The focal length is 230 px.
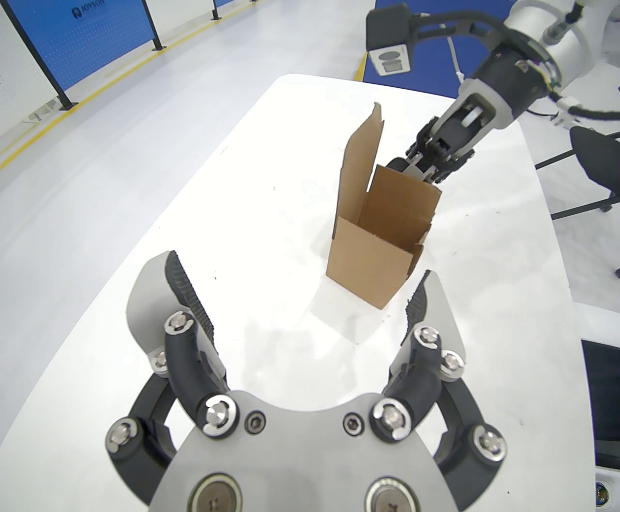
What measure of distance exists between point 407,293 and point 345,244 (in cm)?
11.7

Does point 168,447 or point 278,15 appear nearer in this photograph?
point 168,447

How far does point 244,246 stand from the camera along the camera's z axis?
32.5cm

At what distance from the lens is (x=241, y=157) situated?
0.426 metres

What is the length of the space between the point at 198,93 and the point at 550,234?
8.308 feet

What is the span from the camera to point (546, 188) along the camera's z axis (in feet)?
4.332

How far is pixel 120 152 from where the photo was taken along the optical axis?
1549 millimetres

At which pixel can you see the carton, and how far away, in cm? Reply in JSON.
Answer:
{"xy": [373, 271], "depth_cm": 23.3}

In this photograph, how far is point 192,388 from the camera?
0.207ft

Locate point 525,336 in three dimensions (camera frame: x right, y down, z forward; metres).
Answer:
(0.264, 0.086, 0.256)

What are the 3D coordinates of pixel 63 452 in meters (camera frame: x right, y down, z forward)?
(-0.234, 0.186, 0.198)

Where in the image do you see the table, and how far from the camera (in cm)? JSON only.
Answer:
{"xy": [242, 194], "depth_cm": 37.7}

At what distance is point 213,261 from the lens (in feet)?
1.025

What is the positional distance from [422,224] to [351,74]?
8.717 ft

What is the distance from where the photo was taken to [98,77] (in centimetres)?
221.0

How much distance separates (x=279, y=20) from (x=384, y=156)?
427.6 centimetres

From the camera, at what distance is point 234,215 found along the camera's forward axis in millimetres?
355

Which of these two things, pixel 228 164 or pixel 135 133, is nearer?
pixel 228 164
